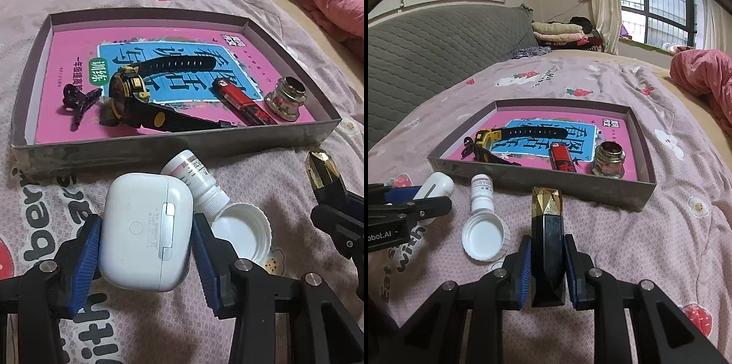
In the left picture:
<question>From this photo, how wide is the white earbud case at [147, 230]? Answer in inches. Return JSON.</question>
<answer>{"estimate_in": 1.6}</answer>
